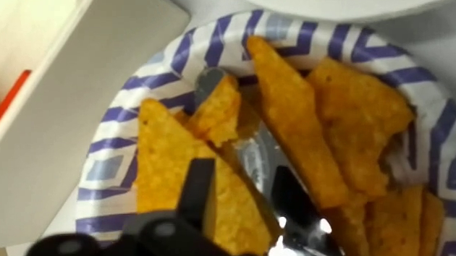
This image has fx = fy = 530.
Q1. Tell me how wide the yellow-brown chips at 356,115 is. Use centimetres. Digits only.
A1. 2.8

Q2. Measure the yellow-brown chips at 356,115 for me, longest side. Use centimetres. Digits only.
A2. 4.2

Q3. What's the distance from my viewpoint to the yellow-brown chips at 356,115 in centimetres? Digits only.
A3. 17.1

